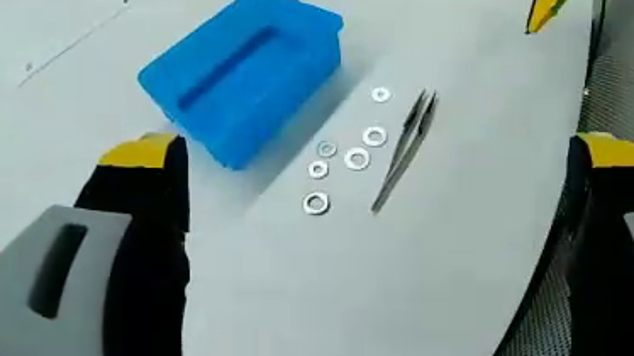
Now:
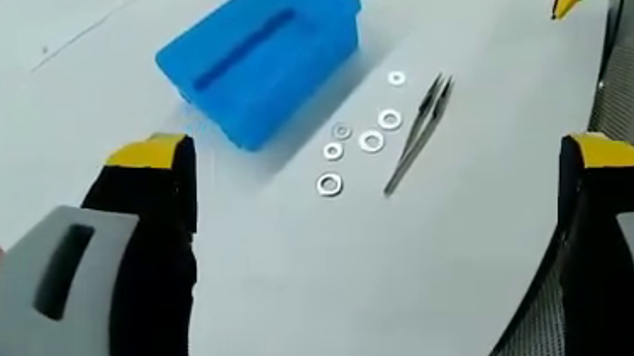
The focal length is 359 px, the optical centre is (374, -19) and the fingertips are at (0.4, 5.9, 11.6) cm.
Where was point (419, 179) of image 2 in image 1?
[406, 196]
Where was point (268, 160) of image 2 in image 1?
[254, 179]
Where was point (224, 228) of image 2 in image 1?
[212, 243]
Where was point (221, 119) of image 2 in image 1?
[205, 139]
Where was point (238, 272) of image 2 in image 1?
[230, 283]
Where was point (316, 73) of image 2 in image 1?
[299, 91]
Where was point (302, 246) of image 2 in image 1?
[290, 262]
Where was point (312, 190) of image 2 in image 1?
[299, 209]
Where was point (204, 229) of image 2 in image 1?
[195, 233]
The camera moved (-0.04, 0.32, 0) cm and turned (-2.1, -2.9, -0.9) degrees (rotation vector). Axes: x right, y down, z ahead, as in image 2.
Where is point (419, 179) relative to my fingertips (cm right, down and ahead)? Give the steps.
Match in image 1: (406, 196)
Lens distortion: too large to triangulate
Depth ~ 22.9 cm
Right of the camera ~ 3.2 cm
Down from the camera ~ 14.3 cm
Offset = (right, down, depth) - fingertips = (3.2, 14.3, 22.9) - (0.4, 5.9, 11.6) = (2.8, 8.4, 11.3) cm
Would closing now pinch that exact spot? no
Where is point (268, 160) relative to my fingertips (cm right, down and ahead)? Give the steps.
Match in image 1: (254, 179)
Lens distortion: too large to triangulate
Depth ~ 24.8 cm
Right of the camera ~ -8.3 cm
Down from the camera ~ 14.0 cm
Offset = (right, down, depth) - fingertips = (-8.3, 14.0, 24.8) - (0.4, 5.9, 11.6) = (-8.7, 8.1, 13.2) cm
Would closing now pinch that exact spot? no
